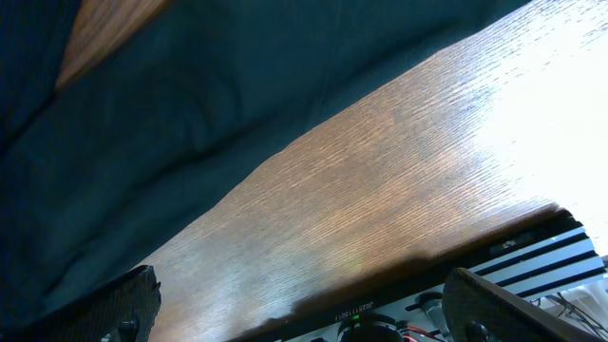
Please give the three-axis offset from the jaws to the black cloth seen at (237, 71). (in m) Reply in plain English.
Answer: To get to the black cloth seen at (237, 71): 0.049 m to the left, 0.042 m up and 0.172 m forward.
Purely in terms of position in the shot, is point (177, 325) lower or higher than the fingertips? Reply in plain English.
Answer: Point (177, 325) is lower in the shot.
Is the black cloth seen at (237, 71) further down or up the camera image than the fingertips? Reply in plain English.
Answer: In the camera image, the black cloth seen at (237, 71) appears further up.
